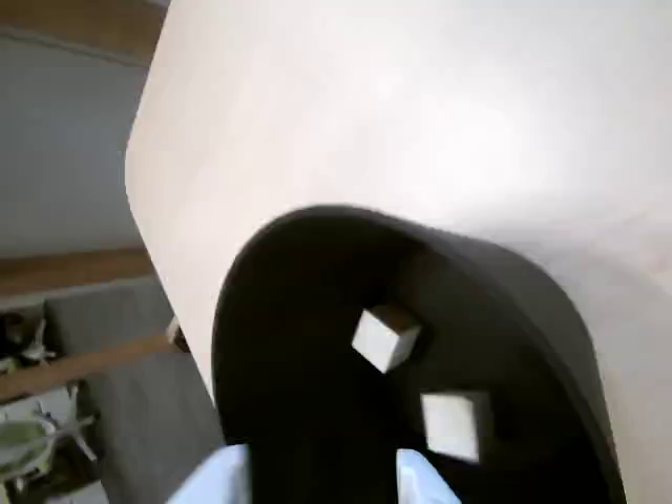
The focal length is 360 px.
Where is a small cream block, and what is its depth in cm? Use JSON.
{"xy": [379, 343], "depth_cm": 16.9}
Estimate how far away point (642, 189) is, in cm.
12.4
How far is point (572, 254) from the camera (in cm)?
14.2
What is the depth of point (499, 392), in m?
0.158
